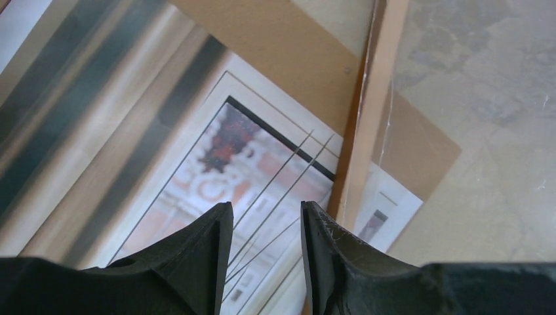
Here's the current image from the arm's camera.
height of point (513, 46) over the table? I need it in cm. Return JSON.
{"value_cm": 0.0}
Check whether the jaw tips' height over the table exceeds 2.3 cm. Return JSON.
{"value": true}
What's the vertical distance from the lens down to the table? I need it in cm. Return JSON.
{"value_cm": 19.8}
